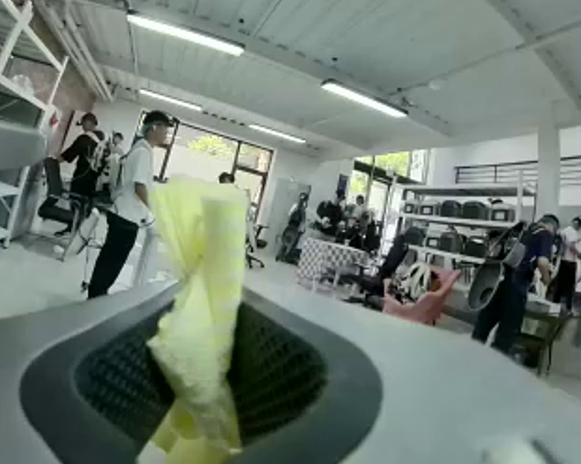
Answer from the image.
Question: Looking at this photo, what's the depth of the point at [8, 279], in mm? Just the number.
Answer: 1493

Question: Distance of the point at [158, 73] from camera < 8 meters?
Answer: Yes

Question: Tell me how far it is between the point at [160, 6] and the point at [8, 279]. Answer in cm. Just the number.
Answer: 292

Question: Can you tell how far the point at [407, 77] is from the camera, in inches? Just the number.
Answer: 114

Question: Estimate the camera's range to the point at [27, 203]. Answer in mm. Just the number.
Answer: 2058

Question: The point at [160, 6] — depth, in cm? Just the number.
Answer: 201

